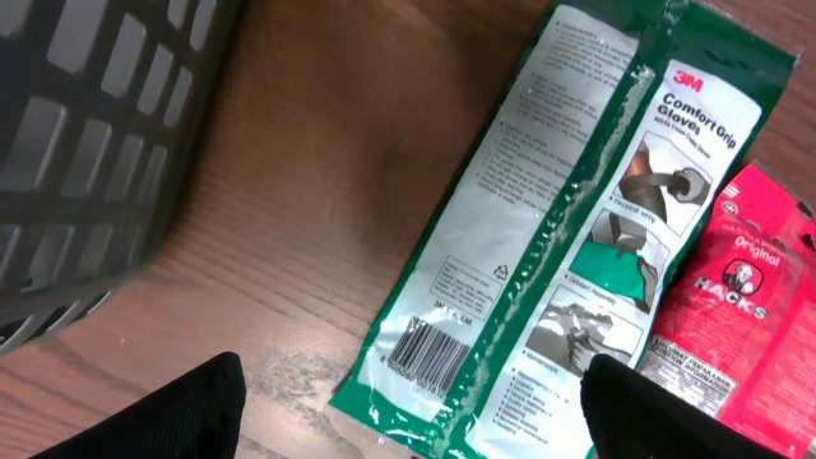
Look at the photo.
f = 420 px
Where is the green glove package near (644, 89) relative to my fingertips, in my own frame, in cm?
12.9 cm right, 4.2 cm up and 16.6 cm forward, relative to the hand.

Does the red snack bag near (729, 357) lie closer than 43 cm to the tips of the claw? Reply YES or NO.
YES.

